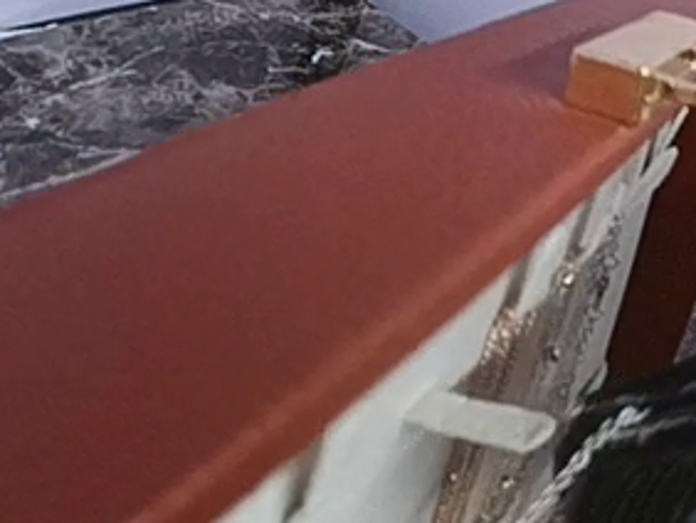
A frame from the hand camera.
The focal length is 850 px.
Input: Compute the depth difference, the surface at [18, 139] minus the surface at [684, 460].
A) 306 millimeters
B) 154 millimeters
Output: A
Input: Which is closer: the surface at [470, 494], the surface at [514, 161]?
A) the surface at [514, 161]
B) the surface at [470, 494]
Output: A
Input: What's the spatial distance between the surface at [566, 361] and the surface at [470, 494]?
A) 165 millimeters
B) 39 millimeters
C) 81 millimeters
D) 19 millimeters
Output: B
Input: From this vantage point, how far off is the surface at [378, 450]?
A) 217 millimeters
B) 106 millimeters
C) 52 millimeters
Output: B
